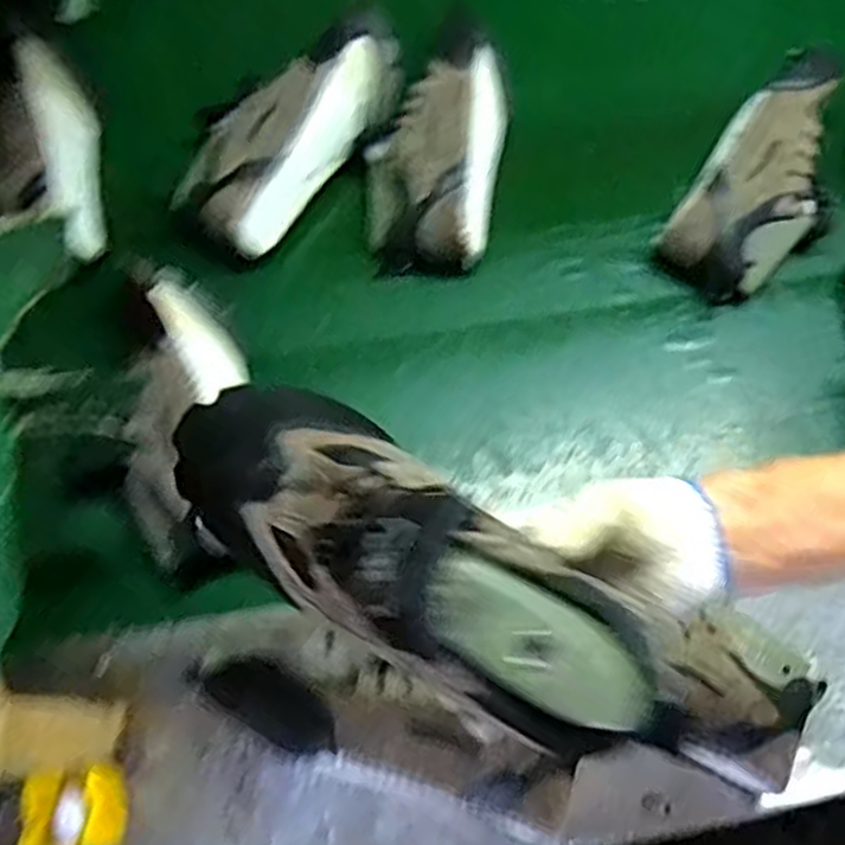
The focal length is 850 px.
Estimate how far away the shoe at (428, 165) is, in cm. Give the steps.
Edge pixels: (467, 27), (424, 273)
Actual size parallel to the image plane ≈ 25.7 cm
Size in the image = √((467 − 424)² + (273 − 27)²) = 250 px
Distance from the camera = focal length × actual size / size in the image = 850 × 25.7 / 250 = 87.4 cm
